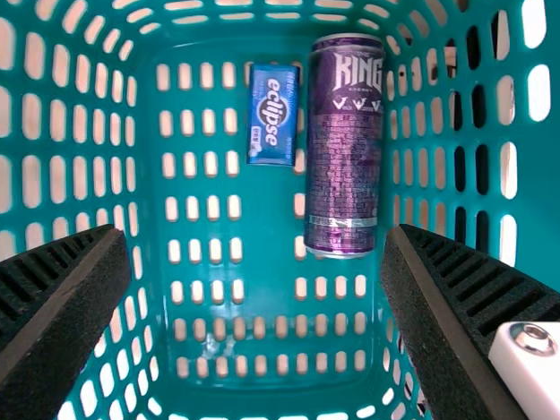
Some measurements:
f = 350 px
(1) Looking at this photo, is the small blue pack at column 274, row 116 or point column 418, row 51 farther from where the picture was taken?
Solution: small blue pack at column 274, row 116
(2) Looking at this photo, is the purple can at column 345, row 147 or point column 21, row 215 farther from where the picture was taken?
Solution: purple can at column 345, row 147
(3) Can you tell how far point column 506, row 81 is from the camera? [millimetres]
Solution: 158
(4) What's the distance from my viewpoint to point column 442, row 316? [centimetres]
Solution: 7.7
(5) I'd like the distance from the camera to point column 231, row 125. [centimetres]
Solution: 29.4
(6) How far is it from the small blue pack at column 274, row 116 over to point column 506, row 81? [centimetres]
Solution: 15.8
